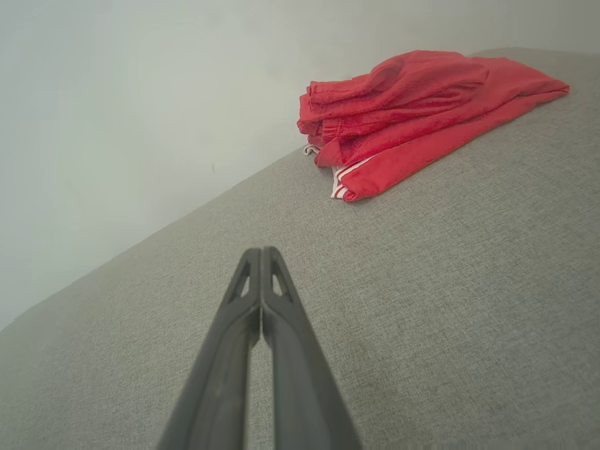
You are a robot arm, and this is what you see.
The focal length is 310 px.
Prompt: Who's closer to the camera, the surface at (549, 191) or the surface at (290, 207)?
Response: surface at (549, 191)

Prompt: Who's closer to the camera, the surface at (454, 290) or the surface at (452, 85)?
Response: surface at (454, 290)

Prompt: Who's closer to the camera, the surface at (82, 76) or the surface at (451, 98)?
Response: surface at (451, 98)

